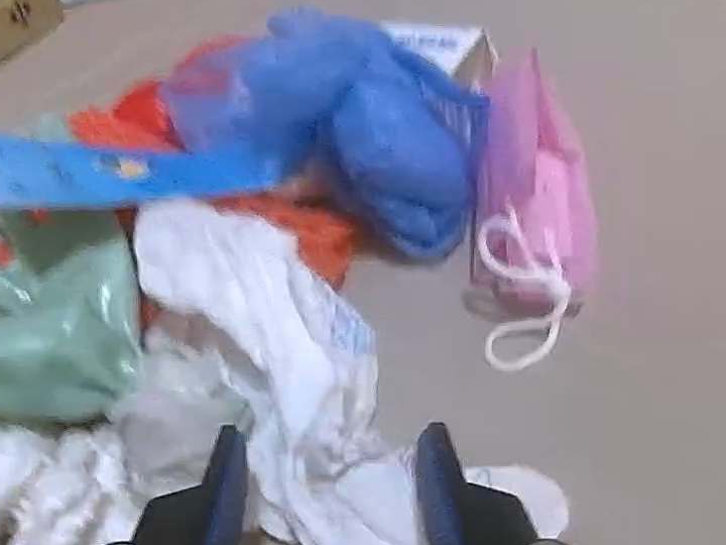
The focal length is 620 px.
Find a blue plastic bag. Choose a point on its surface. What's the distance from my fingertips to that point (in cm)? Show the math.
Where the fingertips would meet: pixel (336, 453), depth ≈ 12.9 cm
Blue plastic bag: pixel (322, 97), depth ≈ 18.1 cm
Ahead = object depth - fingertip depth = 18.1 - 12.9 = 5.2 cm
Right of the fingertips ≈ -0.4 cm
Down from the fingertips ≈ -9.2 cm
Total distance = √(ahead² + right² + down²) = √(5.2² + (-0.4)² + (-9.2)²) = 10.6 cm
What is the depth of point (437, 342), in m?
0.180
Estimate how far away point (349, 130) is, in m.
0.182
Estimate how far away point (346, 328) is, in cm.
15.3
